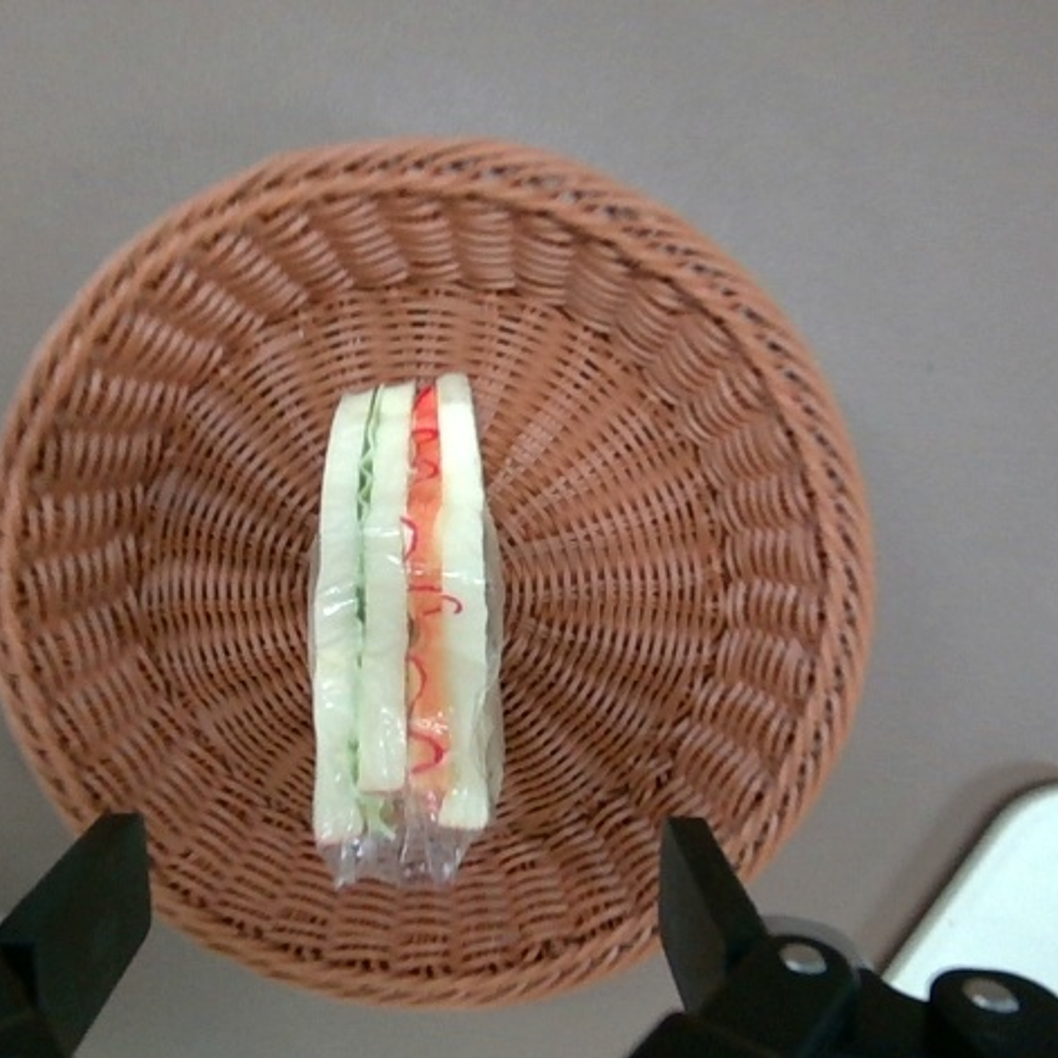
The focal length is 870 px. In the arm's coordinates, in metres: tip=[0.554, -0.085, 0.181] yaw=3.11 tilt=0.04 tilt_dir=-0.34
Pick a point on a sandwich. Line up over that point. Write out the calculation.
Sandwich: at (403, 641)
Spot straight below the gripper: (439, 702)
Offset right in the image ≈ -0.011 m
Offset up in the image ≈ 0.016 m
Image right, in the arm's axes = (cos(yaw), sin(yaw)) = (cos(3.11), sin(3.11)) = (-1.000, 0.032)
Image up, in the arm's axes = (-sin(yaw), cos(yaw)) = (-0.032, -1.000)
Move = offset right × image right + offset up × image up = -0.011 × (-1.000, 0.032) + 0.016 × (-0.032, -1.000) = (0.010, -0.016) m
New position = tip + move = (0.554, -0.085) + (0.010, -0.016) = (0.564, -0.101) m
Length of the move = √(0.010² + (-0.016)²) = 0.019 m
Already lined up (within 0.02 m)? 0.019 < 0.02, so yes
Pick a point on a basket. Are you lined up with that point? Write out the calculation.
Basket: at (201, 450)
Spot straight below the gripper: (439, 702)
Offset right in the image ≈ -0.093 m
Offset up in the image ≈ 0.065 m
Image right, in the arm's axes = (cos(yaw), sin(yaw)) = (cos(3.11), sin(3.11)) = (-1.000, 0.032)
Image up, in the arm's axes = (-sin(yaw), cos(yaw)) = (-0.032, -1.000)
Move = offset right × image right + offset up × image up = -0.093 × (-1.000, 0.032) + 0.065 × (-0.032, -1.000) = (0.091, -0.068) m
New position = tip + move = (0.554, -0.085) + (0.091, -0.068) = (0.645, -0.153) m
Length of the move = √(0.091² + (-0.068)²) = 0.114 m
Lined up (within 0.02 m)? 0.114 ≥ 0.02, so no
